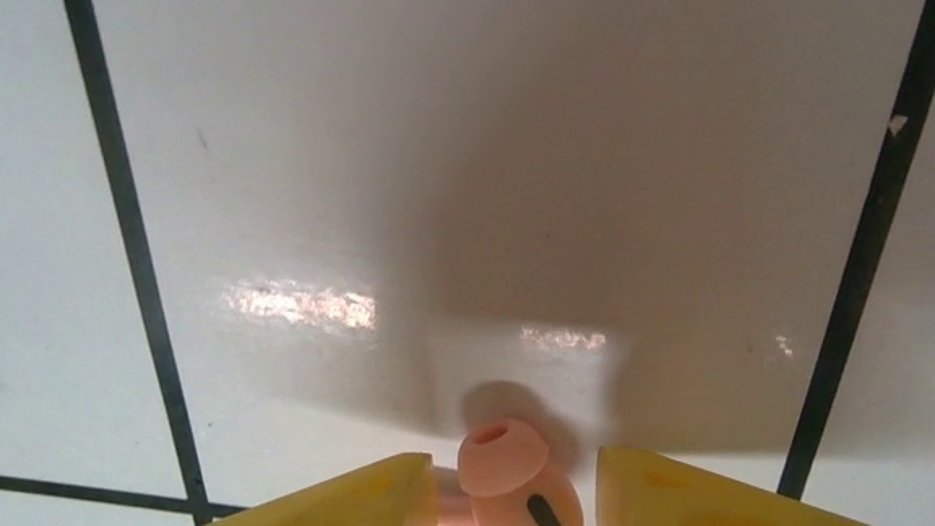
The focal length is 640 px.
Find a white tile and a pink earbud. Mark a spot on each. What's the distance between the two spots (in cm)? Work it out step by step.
White tile: pixel (72, 411), depth ≈ 11.0 cm
Pink earbud: pixel (520, 504), depth ≈ 9.0 cm
Offset in the image plane ≈ 7.7 cm
Depth offset = 11.0 − 9.0 = 2.0 cm
Total distance = √(offset in the image plane² + depth offset²) = √(7.7² + 2.0²) = 8.0 cm
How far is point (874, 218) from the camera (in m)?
0.078
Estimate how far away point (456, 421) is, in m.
0.100
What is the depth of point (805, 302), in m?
0.084
